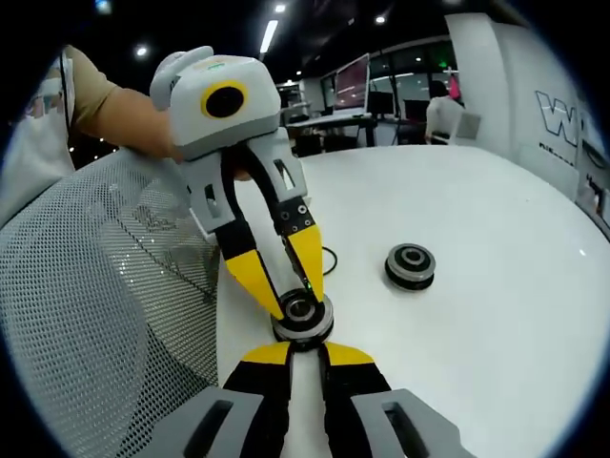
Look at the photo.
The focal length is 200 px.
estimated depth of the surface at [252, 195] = 0.36 m
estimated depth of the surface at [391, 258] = 0.15 m
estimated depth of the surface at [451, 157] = 0.47 m
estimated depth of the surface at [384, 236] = 0.21 m
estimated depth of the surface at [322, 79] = 3.41 m
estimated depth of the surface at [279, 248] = 0.21 m
